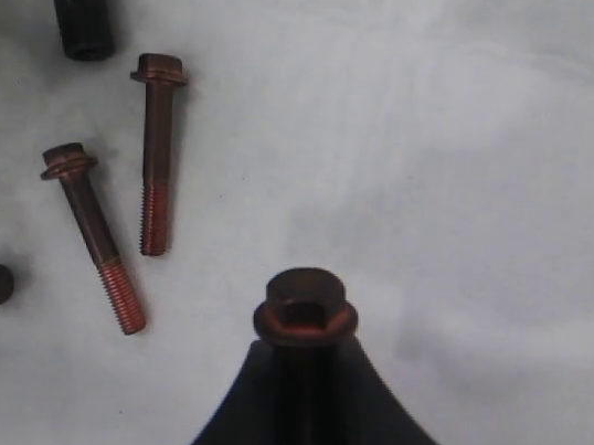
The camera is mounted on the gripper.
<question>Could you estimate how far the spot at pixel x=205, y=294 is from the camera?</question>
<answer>about 20.1 centimetres</answer>
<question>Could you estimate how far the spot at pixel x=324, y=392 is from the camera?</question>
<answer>about 9.9 centimetres</answer>
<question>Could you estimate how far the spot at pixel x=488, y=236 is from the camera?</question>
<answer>about 19.5 centimetres</answer>
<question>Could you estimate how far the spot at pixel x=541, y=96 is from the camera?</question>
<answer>about 18.9 centimetres</answer>
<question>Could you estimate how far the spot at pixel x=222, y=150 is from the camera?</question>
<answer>about 19.7 centimetres</answer>
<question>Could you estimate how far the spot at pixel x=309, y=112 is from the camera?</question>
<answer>about 19.5 centimetres</answer>
